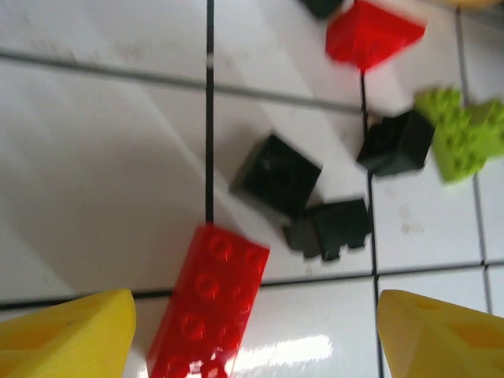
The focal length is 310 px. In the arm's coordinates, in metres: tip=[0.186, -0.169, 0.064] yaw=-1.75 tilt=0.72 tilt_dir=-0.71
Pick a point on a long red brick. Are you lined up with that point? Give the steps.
Long red brick: pixel (209, 303)
Where the gripper would land if lowered vertically: (219, 286)
Offset right in the image ~ -0.004 m
Offset up in the image ~ -0.007 m
Image right, in the arm's axes = (cos(yaw), sin(yaw)) = (cos(-1.75), sin(-1.75)) = (-0.178, -0.984)
Image up, in the arm's axes = (-sin(yaw), cos(yaw)) = (0.984, -0.178)
Move = offset right * image right + offset up * image up = -0.004 * (-0.178, -0.984) + (-0.007) * (0.984, -0.178) = (-0.006, 0.005) m
Target = tip + move = (0.186, -0.169) + (-0.006, 0.005) = (0.180, -0.164) m
Length of the move = sqrt((-0.006)**2 + 0.005**2) = 0.008 m
Lined up (within 0.02 m)? 0.008 < 0.02, so yes
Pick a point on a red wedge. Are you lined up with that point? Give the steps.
Red wedge: pixel (370, 31)
Where the gripper would land if lowered vertically: (219, 286)
Offset right in the image ~ 0.079 m
Offset up in the image ~ 0.127 m
Image right, in the arm's axes = (cos(yaw), sin(yaw)) = (cos(-1.75), sin(-1.75)) = (-0.178, -0.984)
Image up, in the arm's axes = (-sin(yaw), cos(yaw)) = (0.984, -0.178)
Move = offset right * image right + offset up * image up = 0.079 * (-0.178, -0.984) + 0.127 * (0.984, -0.178) = (0.111, -0.100) m
Target = tip + move = (0.186, -0.169) + (0.111, -0.100) = (0.297, -0.269) m
Length of the move = sqrt(0.111**2 + (-0.100)**2) = 0.149 m
Lined up (within 0.02 m)? 0.149 >= 0.02, so no
